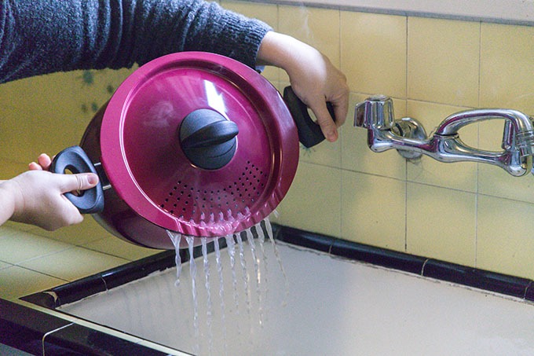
> please estimate depth for the yellow wall tile seen at (443, 61)
Give it in feet. Use a full sentence.
Seen from the camera, the yellow wall tile seen at (443, 61) lies at a depth of 5.0 feet.
> i need the depth for the pink cooking pot seen at (190, 151)
Give it in feet. Use a full sentence.
The distance between the lens and the pink cooking pot seen at (190, 151) is 4.5 feet.
> distance from camera to the side handle of pot seen at (76, 166) in feet? Use a full sentence.
Measured from the camera, the side handle of pot seen at (76, 166) is 4.4 feet away.
> How far back from the lens is point (523, 189) in feet? Use a full sentence.
Point (523, 189) appears at a camera distance of 4.9 feet.
> Work out how far the pink cooking pot seen at (190, 151) is from the side handle of pot seen at (76, 166). Give it in feet. Use a full sentence.
From the pink cooking pot seen at (190, 151) to the side handle of pot seen at (76, 166) it is 0.5 feet.
> Report the depth value at point (111, 133). Give it in feet. Use a full sentence.
The camera sees point (111, 133) at a depth of 4.5 feet.
